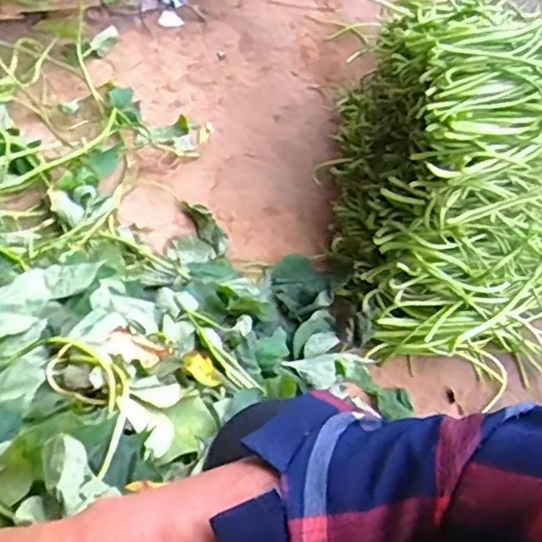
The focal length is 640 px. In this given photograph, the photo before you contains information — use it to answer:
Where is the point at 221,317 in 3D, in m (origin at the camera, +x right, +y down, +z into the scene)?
(-0.070, 0.067, 0.914)

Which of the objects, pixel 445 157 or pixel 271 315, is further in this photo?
pixel 271 315

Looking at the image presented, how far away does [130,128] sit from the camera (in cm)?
111.3

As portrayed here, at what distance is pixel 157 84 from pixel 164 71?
3.2 cm

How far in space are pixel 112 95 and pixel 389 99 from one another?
50.0 cm

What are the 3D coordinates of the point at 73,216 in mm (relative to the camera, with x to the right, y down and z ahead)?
(-300, -82, 996)

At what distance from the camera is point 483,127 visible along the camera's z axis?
75.8 cm

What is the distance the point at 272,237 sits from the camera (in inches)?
41.41

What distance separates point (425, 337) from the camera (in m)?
0.911

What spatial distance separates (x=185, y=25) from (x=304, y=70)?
0.254 m

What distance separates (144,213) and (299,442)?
0.743m

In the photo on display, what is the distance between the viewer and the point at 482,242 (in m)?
0.893

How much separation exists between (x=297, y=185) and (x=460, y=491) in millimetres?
843

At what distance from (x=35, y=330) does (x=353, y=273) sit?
0.445 metres

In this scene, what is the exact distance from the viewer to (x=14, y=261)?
0.843m

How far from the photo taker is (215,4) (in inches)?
50.52

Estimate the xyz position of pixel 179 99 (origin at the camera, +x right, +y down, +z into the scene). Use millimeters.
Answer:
(-164, -308, 1174)

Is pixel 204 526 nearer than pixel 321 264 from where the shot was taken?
Yes

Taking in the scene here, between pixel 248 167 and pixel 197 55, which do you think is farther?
pixel 197 55

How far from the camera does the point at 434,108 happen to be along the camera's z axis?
2.439 ft

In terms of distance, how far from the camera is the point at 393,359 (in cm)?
93.8

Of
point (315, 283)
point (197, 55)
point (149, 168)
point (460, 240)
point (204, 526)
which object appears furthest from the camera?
point (197, 55)

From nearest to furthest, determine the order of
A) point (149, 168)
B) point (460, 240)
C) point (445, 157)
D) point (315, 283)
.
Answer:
1. point (445, 157)
2. point (460, 240)
3. point (315, 283)
4. point (149, 168)
